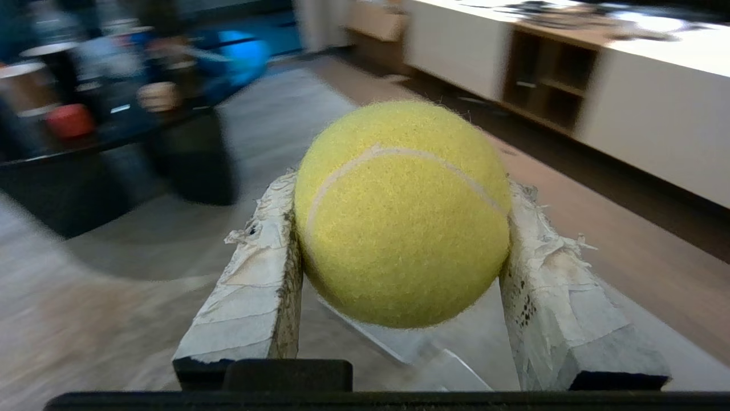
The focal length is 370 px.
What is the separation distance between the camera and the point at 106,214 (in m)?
1.187

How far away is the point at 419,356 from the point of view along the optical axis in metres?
0.797

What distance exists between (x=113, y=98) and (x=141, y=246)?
0.437m

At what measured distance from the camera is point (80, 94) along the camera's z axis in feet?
3.032

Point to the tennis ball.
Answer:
[402, 213]

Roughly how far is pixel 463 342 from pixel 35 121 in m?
1.085

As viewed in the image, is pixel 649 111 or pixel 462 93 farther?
pixel 462 93

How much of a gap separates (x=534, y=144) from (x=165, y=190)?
138.3 centimetres

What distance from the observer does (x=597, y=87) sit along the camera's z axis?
1.075 m

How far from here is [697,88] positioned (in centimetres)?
94.2

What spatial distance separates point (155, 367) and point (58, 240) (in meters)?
0.658

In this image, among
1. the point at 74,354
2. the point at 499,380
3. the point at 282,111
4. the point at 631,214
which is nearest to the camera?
the point at 499,380

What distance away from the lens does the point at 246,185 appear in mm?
1322

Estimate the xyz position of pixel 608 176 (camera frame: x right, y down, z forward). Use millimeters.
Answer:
(819, -116, 1234)

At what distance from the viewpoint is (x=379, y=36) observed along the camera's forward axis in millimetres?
2065

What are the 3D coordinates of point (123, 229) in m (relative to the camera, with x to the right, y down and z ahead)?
(-0.770, 0.059, 1.168)

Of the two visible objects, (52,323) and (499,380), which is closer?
(499,380)

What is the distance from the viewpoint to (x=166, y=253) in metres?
1.085
